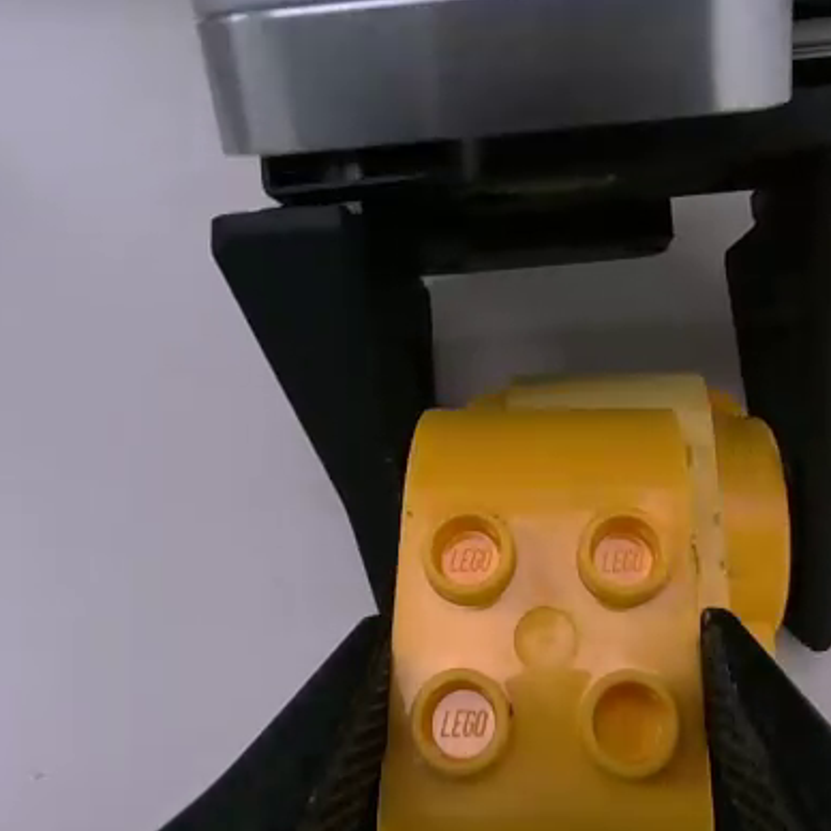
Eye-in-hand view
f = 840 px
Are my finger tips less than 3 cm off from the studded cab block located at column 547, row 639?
Yep.
